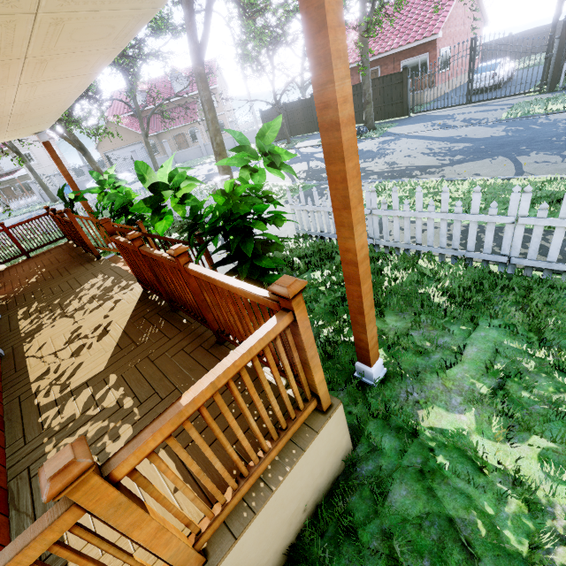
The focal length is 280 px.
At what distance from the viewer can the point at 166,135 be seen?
121 ft

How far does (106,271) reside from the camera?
5.53 m

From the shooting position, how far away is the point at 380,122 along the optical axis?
1859 centimetres

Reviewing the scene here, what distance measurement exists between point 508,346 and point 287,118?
25193 mm

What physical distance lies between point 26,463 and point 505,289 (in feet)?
16.9

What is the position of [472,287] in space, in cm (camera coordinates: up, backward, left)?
(-7, -381, -255)

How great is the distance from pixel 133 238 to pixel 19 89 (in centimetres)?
262

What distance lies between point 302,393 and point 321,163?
13187 mm

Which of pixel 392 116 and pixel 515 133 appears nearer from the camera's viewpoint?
pixel 515 133

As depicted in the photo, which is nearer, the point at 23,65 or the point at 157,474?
the point at 157,474

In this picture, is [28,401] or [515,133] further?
[515,133]

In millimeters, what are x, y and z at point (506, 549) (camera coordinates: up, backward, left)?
(-1669, -1771, -1398)

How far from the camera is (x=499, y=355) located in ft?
9.49

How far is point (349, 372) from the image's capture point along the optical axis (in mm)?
3143

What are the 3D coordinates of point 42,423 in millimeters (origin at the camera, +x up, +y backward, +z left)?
(-1291, -2605, 2219)

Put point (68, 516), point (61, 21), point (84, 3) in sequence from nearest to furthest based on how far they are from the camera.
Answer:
1. point (68, 516)
2. point (84, 3)
3. point (61, 21)

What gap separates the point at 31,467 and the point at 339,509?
7.95 ft

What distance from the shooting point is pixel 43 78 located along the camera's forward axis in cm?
341

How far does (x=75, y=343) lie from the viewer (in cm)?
361

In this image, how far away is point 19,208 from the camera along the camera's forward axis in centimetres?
3341

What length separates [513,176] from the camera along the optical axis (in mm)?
6922

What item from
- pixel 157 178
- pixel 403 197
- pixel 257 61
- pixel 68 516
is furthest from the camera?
pixel 257 61

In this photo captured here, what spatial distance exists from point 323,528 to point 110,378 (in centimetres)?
236
